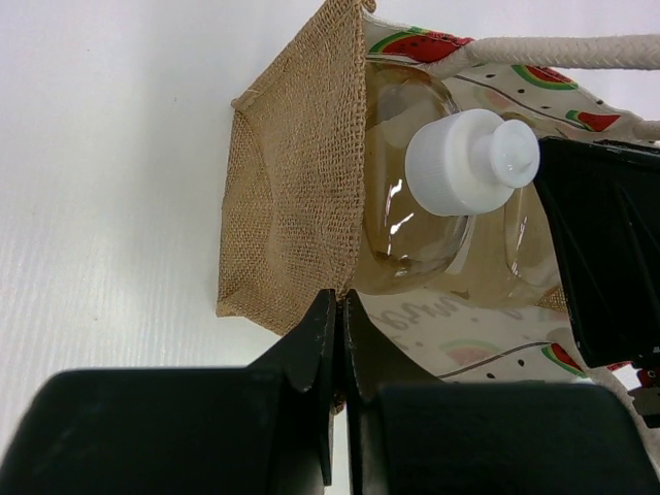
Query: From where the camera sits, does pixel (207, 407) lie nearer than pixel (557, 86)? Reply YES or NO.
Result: YES.
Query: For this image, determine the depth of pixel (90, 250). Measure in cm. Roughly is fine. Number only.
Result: 23
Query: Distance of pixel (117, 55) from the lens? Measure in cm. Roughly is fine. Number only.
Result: 23
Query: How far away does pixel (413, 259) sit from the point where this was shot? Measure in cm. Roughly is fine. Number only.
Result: 15
